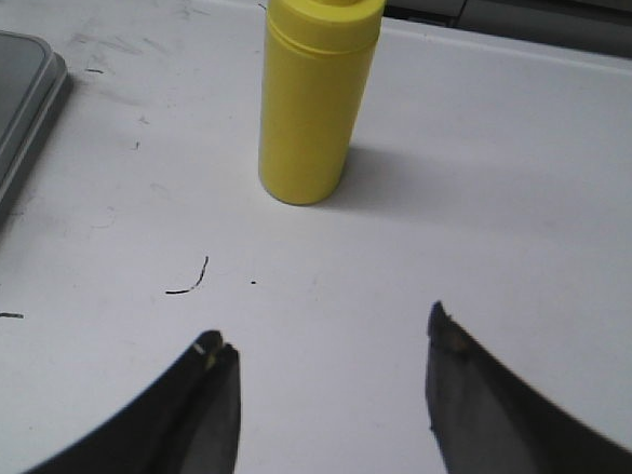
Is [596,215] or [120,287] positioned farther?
[596,215]

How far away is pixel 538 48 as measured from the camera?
0.52 meters

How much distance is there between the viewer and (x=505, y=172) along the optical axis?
43.6 cm

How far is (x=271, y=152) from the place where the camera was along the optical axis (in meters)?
0.35

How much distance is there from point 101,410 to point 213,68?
28.5cm

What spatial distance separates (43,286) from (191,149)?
14.1 centimetres

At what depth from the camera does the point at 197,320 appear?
0.34 metres

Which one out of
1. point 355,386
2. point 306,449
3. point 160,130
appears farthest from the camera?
point 160,130

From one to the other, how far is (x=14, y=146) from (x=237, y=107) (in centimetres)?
16.3

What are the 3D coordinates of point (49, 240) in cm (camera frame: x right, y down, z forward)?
(-17.4, 0.2, 35.2)

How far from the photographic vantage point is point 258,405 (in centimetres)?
31.7

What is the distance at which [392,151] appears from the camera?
433 millimetres

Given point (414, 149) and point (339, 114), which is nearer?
point (339, 114)

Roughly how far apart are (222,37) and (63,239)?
0.759 feet

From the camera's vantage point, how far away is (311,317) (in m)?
0.35

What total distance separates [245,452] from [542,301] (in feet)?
0.74

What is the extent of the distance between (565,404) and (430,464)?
0.326 ft

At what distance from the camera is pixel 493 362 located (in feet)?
0.31

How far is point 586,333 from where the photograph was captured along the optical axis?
0.37m

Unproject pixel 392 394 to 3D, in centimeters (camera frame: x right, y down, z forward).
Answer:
(4.7, 9.7, 33.1)

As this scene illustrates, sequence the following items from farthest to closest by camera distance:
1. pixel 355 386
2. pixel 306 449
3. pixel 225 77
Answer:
pixel 225 77
pixel 355 386
pixel 306 449

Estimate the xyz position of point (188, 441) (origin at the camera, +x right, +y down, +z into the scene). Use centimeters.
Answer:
(-1.9, 3.1, 8.3)

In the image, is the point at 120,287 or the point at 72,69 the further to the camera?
the point at 72,69
